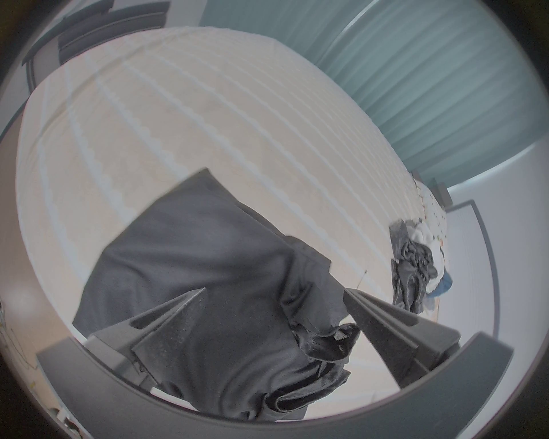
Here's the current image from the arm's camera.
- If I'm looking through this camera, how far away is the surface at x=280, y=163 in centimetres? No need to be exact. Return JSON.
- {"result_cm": 23}
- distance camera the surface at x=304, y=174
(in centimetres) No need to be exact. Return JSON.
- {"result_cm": 25}
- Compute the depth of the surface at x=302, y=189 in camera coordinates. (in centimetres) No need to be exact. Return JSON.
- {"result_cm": 23}
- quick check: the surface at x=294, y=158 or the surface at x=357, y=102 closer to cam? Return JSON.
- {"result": "surface at x=294, y=158"}
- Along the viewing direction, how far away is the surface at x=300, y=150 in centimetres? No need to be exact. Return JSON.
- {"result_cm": 26}
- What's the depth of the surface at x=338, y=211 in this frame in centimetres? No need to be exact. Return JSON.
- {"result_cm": 26}
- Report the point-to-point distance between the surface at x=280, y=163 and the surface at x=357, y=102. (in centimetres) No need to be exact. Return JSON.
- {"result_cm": 143}
